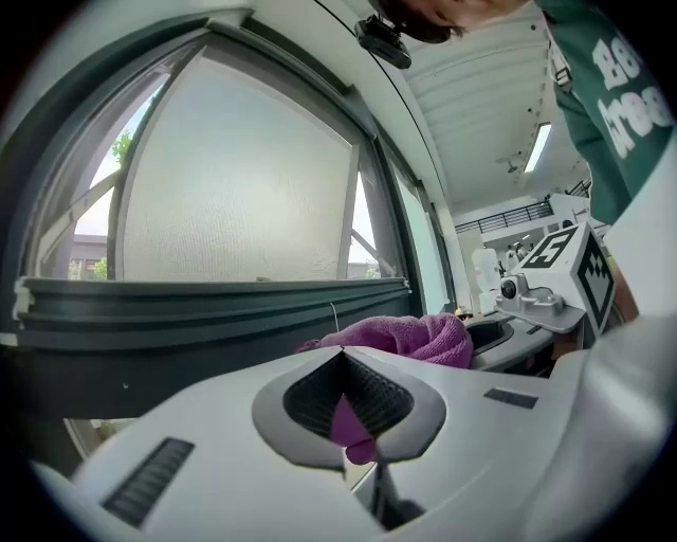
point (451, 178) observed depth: 238.4 centimetres.
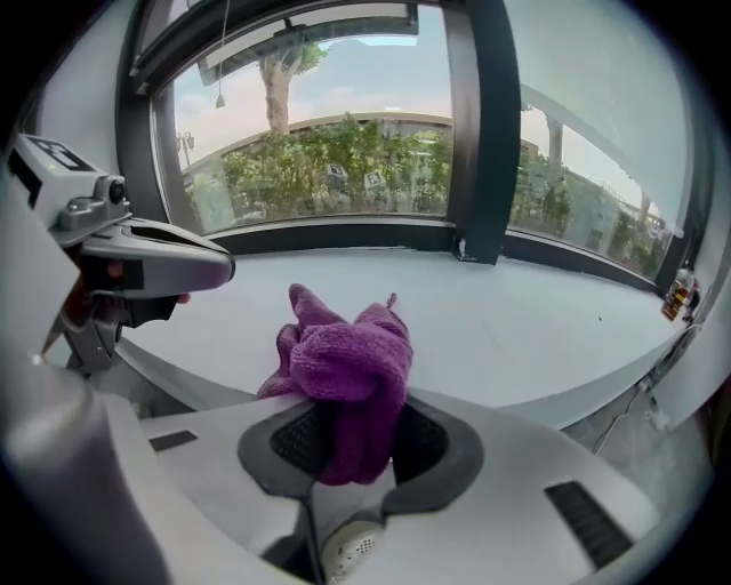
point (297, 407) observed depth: 6.8 centimetres.
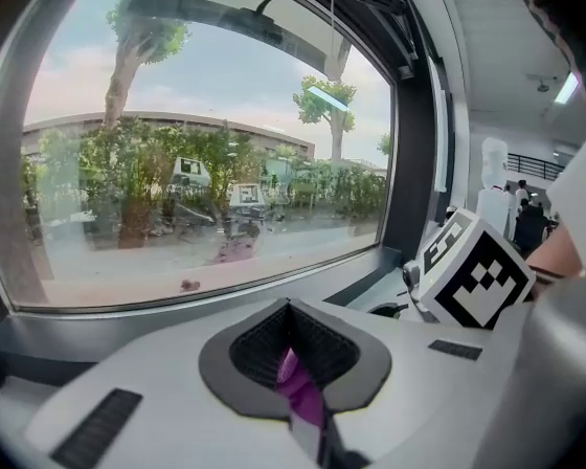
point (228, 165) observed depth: 18.5 centimetres.
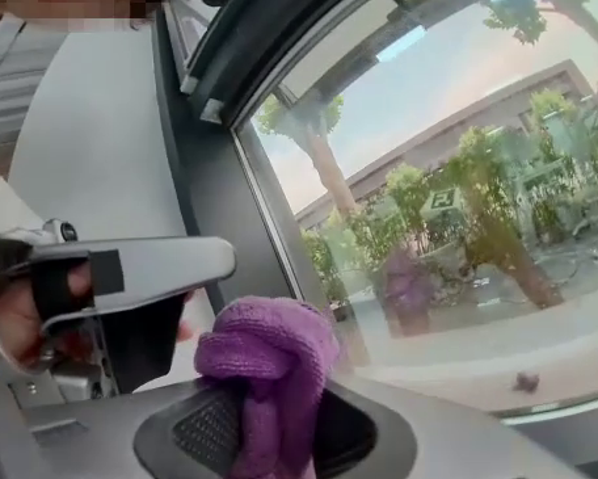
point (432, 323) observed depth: 21.0 centimetres.
